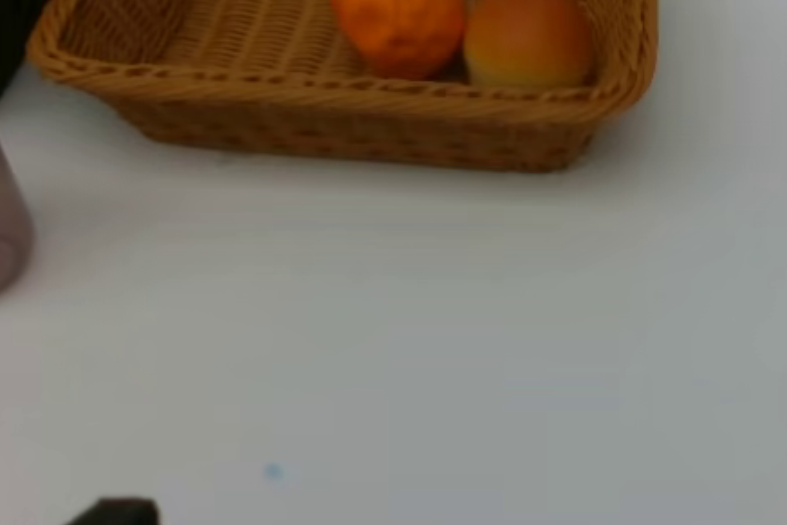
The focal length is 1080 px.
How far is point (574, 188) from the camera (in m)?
0.539
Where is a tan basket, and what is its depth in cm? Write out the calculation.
Pixel: (360, 127)
Edge pixels: (48, 4), (657, 34)
Apparent size = √((657 - 48)² + (34 - 4)²) = 610 px
Real size ≈ 29.6 cm
Depth = focal length · real size / apparent size = 1080 · 29.6 / 610 = 52.4 cm
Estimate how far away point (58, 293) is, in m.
0.498
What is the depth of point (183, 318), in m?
0.486
